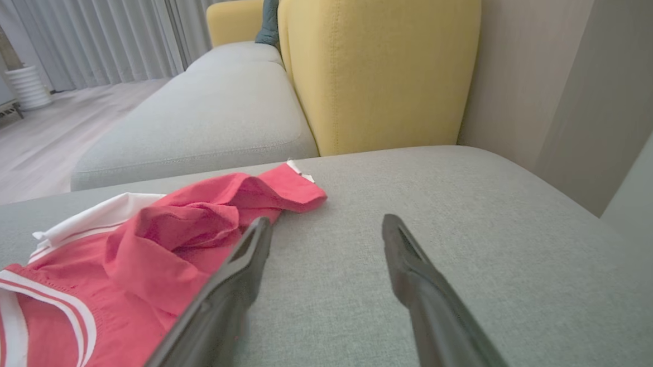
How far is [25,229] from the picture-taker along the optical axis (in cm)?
32.6

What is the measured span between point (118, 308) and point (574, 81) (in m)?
0.625

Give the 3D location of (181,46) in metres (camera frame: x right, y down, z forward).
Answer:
(-1.713, -1.620, 3.276)

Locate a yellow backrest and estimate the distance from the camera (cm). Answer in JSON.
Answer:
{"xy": [378, 63], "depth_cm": 50.9}

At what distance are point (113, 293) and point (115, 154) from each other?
48.9cm

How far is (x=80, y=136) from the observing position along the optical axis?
5.836ft

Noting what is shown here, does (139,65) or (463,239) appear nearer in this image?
(463,239)

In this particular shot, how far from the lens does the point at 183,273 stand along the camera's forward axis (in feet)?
0.627

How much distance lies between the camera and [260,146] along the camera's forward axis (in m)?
0.621

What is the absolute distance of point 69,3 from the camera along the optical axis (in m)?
2.865

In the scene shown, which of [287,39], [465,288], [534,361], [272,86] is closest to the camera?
[534,361]

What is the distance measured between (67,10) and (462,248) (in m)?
4.388

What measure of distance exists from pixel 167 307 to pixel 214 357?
0.523ft

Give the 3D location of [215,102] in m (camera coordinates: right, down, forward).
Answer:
(-0.326, -0.237, 0.814)

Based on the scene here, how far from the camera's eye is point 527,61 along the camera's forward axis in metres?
0.464

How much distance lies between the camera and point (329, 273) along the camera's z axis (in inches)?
9.63

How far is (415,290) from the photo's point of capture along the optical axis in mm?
77

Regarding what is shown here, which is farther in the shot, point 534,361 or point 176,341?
point 534,361
